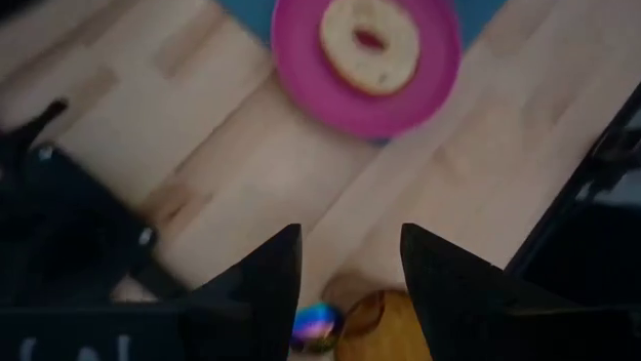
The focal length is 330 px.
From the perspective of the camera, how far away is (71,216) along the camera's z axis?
275 mm

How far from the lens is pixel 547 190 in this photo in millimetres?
392

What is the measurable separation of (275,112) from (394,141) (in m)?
0.129

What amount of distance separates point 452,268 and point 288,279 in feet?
0.128

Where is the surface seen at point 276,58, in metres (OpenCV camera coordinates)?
(-0.040, -0.110, 0.302)

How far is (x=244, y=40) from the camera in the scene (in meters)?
0.329

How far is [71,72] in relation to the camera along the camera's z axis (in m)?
0.300

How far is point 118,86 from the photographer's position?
30.7 cm

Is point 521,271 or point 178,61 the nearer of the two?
point 178,61

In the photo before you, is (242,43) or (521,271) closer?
(242,43)

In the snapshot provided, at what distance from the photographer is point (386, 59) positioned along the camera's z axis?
0.321m

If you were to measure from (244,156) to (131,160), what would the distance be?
102mm

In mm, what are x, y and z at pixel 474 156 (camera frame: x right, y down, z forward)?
(175, -27, 375)

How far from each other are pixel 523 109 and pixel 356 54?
0.221 metres

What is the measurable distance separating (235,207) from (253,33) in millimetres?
173

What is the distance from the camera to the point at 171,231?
1.030 feet

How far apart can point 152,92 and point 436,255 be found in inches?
12.39

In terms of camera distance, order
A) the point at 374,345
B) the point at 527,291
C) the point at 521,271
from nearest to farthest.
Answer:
1. the point at 527,291
2. the point at 374,345
3. the point at 521,271

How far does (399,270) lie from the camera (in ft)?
1.169

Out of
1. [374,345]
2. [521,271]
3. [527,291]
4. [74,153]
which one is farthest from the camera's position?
[521,271]

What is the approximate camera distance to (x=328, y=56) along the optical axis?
1.043 ft

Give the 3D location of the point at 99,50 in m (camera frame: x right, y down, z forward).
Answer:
(-0.202, -0.119, 0.305)

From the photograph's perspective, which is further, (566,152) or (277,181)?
(566,152)
